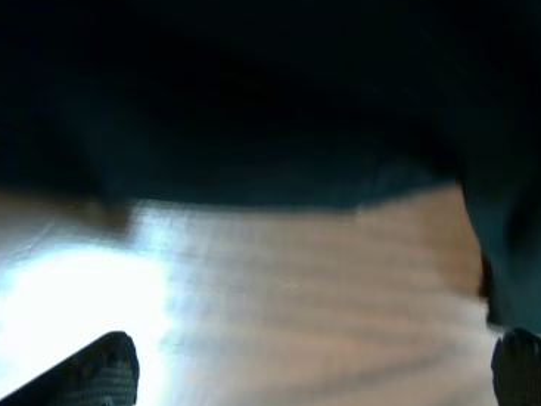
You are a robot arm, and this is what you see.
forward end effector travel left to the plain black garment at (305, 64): 4.0cm.
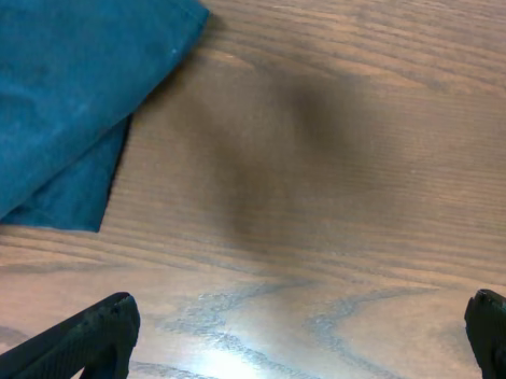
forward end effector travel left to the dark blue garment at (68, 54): 17.3cm.
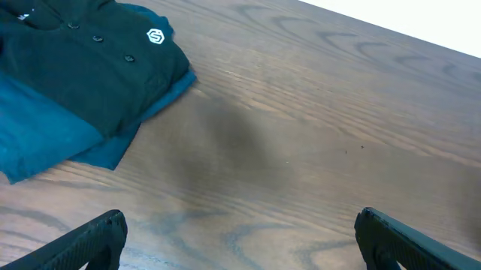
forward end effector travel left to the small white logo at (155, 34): 28.4cm.
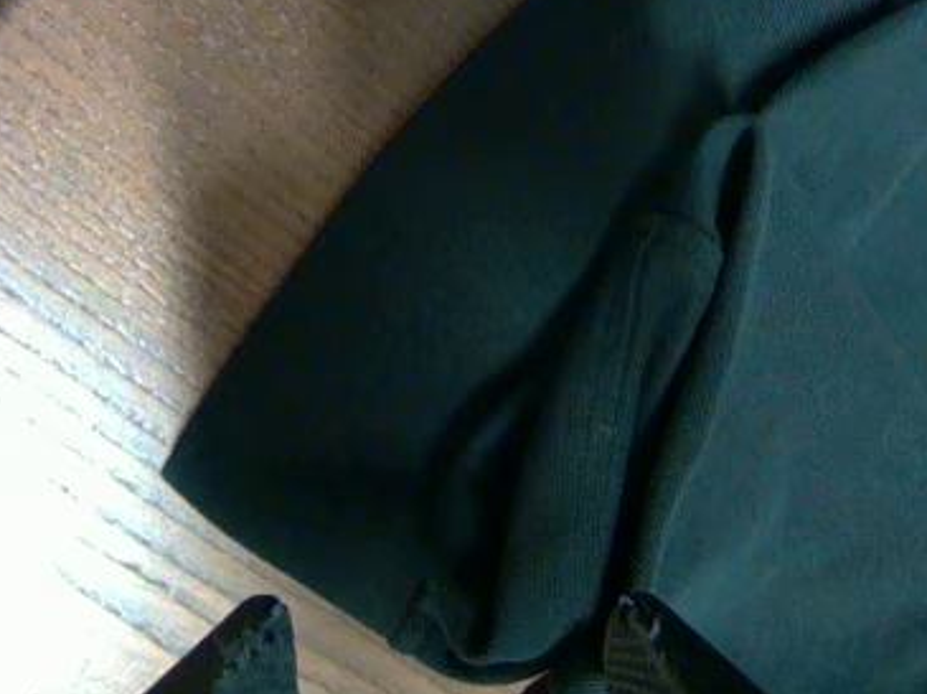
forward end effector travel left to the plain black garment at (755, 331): 11.3cm.
